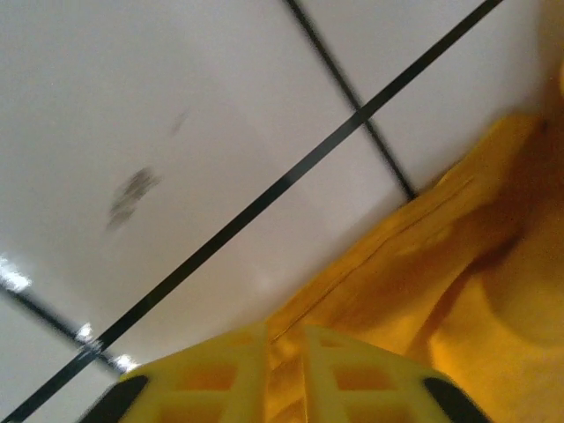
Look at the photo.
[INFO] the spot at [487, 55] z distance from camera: 112 millimetres
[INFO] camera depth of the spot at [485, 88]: 114 millimetres
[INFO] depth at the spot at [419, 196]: 113 millimetres
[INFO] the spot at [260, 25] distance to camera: 90 millimetres
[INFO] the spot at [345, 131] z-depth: 103 millimetres
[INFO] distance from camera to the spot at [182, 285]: 97 millimetres
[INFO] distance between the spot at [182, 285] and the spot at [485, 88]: 115 millimetres
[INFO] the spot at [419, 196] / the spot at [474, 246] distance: 25 millimetres
